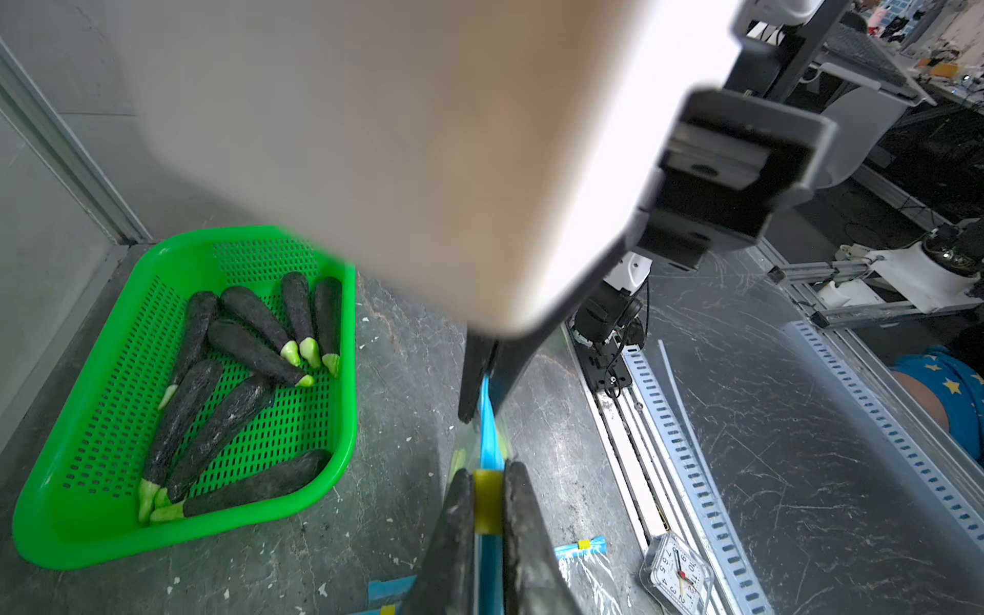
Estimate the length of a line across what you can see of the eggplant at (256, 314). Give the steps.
True size ≈ 14.0 cm
Opposite edges: (226, 288), (298, 350)
Size in the image = sqrt((298 - 226)^2 + (350 - 288)^2) = 95 px
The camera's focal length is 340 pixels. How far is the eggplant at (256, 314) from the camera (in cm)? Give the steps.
Distance from the camera = focal length * true size / size in the image = 340 * 14.0 / 95 = 50.1 cm
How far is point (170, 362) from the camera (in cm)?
45.4
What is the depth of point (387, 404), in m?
0.47
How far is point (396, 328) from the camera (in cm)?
54.5
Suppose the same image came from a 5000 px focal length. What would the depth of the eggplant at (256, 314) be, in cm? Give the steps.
Distance from the camera = focal length * true size / size in the image = 5000 * 14.0 / 95 = 736.8 cm
